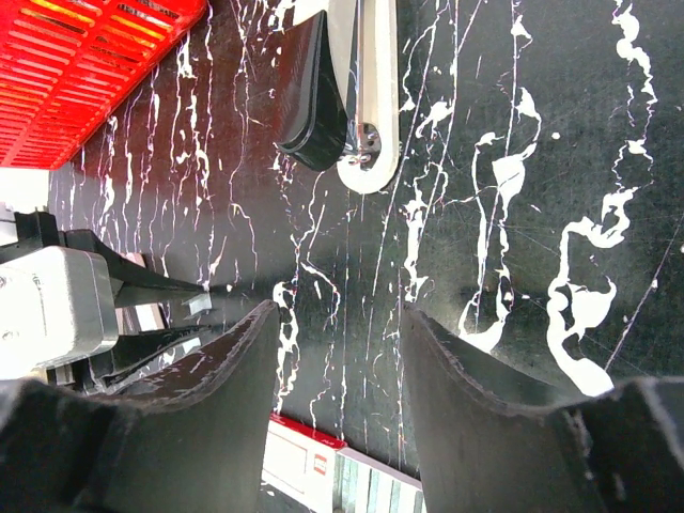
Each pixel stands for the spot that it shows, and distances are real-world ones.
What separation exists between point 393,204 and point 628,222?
0.10m

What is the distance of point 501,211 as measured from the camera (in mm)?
180

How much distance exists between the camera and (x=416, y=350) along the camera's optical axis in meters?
0.11

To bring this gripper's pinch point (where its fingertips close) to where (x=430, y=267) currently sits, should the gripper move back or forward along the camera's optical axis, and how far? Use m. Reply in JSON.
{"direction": "forward", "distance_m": 0.052}

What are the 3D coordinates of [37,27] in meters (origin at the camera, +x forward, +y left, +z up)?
(0.311, 0.231, 0.175)

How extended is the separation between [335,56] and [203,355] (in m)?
0.15

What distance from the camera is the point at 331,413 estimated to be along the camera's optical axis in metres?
0.24

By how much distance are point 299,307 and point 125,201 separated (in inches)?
11.09

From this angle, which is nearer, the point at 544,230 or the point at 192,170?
the point at 544,230

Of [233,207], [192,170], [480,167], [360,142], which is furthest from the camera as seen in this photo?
[192,170]

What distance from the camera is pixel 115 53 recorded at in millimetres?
358

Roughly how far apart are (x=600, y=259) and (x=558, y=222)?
0.067 ft

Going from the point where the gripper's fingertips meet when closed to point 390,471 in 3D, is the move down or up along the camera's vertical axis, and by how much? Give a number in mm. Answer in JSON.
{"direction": "down", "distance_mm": 86}

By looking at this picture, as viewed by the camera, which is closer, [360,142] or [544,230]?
[544,230]

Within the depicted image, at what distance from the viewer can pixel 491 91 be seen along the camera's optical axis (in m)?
0.18

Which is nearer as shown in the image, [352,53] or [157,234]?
[352,53]

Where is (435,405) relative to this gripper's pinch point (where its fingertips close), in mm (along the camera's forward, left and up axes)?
(-56, -22, -13)

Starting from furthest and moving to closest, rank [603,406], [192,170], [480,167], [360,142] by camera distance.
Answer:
[192,170] → [360,142] → [480,167] → [603,406]

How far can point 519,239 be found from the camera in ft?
0.57

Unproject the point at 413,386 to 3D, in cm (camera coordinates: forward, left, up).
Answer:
(12.2, -1.9, -3.6)

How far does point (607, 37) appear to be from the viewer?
0.510 feet

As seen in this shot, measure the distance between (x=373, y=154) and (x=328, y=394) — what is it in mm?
137

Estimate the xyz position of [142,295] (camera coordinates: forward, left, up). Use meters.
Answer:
(0.275, 0.134, -0.023)

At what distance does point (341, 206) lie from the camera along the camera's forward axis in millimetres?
239

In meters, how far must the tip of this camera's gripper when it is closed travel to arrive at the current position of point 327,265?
0.10

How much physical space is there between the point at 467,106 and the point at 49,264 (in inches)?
7.23

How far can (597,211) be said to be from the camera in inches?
6.13
